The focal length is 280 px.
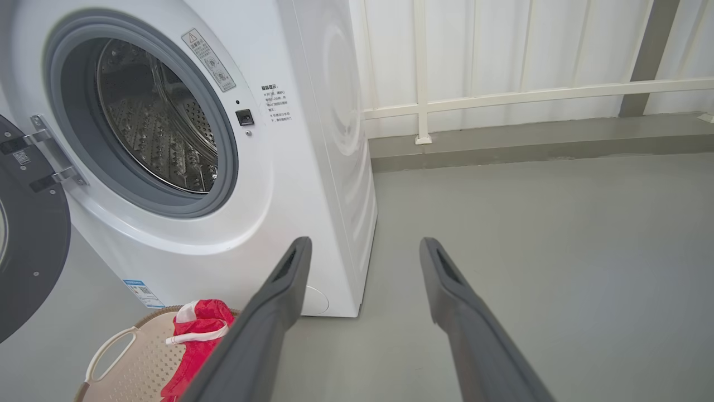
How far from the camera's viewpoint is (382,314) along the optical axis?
621 millimetres

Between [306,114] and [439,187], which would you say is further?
[439,187]

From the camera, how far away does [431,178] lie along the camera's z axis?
1.111m

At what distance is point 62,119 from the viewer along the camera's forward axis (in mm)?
452

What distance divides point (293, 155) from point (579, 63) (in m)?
1.259

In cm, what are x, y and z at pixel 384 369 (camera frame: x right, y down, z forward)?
(5.5, 32.7, 51.5)

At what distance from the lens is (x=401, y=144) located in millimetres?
1264

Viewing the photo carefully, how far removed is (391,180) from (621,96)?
1056 mm

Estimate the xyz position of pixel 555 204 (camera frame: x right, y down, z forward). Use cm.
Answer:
(63.8, 1.8, 85.9)

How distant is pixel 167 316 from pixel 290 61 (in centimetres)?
56.2

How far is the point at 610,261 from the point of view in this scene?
63.0 cm

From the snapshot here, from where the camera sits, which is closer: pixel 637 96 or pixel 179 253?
pixel 179 253

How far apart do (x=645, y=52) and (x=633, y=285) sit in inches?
38.92

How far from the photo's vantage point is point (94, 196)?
54.0 cm

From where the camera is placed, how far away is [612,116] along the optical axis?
1.173 meters

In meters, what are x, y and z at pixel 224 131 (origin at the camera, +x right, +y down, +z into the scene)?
(-0.201, -0.103, 0.418)

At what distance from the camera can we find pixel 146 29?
13.94 inches

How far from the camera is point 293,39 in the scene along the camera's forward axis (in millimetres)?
342

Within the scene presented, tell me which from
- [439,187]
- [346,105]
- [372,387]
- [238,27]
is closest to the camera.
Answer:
[238,27]

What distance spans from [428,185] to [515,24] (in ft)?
2.285

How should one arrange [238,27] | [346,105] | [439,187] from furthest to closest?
[439,187], [346,105], [238,27]

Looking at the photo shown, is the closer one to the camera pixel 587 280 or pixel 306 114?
pixel 306 114

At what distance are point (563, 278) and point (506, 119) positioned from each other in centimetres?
86.9
